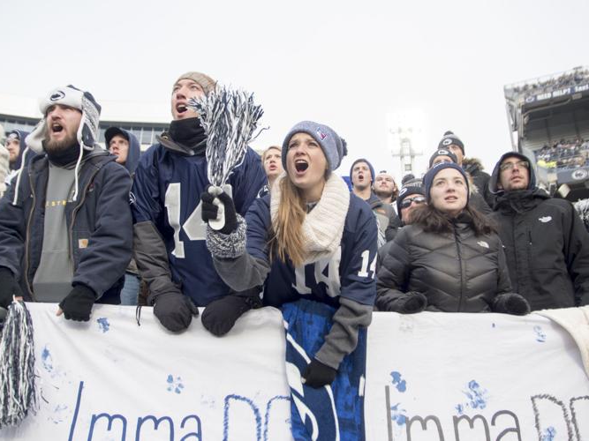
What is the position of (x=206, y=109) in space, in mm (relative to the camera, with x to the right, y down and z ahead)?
(-360, -450, 1796)

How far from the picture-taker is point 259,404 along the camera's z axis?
210 centimetres

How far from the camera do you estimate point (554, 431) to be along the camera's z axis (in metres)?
2.21

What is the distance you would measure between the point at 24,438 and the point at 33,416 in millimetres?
102

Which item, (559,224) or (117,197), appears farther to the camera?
(559,224)

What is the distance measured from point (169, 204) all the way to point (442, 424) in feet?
5.81

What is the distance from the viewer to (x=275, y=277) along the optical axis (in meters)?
2.21

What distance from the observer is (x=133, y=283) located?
3557 millimetres

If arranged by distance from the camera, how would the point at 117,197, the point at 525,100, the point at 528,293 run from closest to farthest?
the point at 117,197, the point at 528,293, the point at 525,100

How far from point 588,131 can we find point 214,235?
3706 centimetres

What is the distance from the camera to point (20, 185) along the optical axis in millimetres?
2514

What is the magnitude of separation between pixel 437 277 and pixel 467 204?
0.60 metres

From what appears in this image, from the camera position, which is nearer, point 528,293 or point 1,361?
point 1,361

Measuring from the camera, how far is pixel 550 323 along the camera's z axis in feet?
7.95

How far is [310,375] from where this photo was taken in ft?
6.26

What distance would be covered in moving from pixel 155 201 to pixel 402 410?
165cm

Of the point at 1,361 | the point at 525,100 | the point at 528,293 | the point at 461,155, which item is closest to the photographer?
the point at 1,361

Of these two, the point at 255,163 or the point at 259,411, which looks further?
the point at 255,163

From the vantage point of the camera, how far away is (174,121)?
2.49 meters

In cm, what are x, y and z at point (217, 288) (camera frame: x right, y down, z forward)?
(-40, 36, 230)

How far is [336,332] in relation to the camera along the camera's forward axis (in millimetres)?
1935

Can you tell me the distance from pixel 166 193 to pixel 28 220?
2.61ft

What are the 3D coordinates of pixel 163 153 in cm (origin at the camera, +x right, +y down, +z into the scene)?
(-74, -38, 249)
